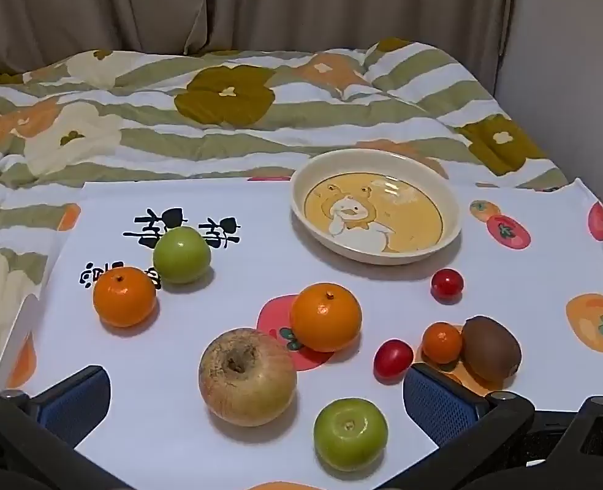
Prompt: camera to the point at x=403, y=49 distance pls
I need it in mm.
Response: 1262 millimeters

Prompt: Which is at a greater distance from the camera, the point at x=564, y=398 or the point at x=126, y=73?
Response: the point at x=126, y=73

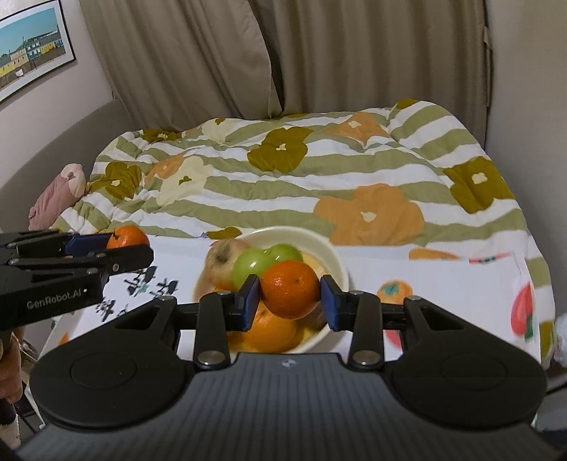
Prompt: camera to the point at x=297, y=230 distance pls
I need it in mm.
Response: 371 millimeters

Prompt: Which is at a greater distance from the camera, the point at x=455, y=192 or the point at x=189, y=254?
Response: the point at x=455, y=192

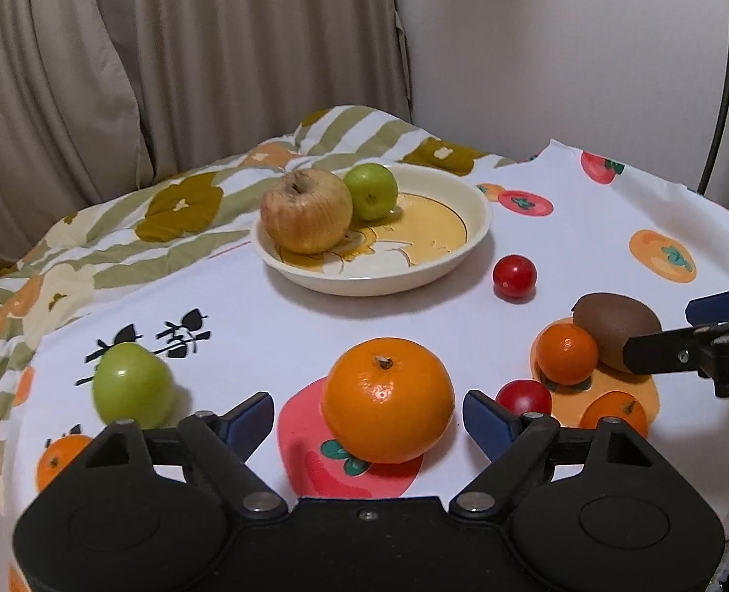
Prompt: camera to the point at x=419, y=106 distance pls
I need it in mm.
Response: 1342 millimeters

Prompt: Which is at a greater distance from the camera, the point at x=205, y=117 or the point at x=212, y=302?
Response: the point at x=205, y=117

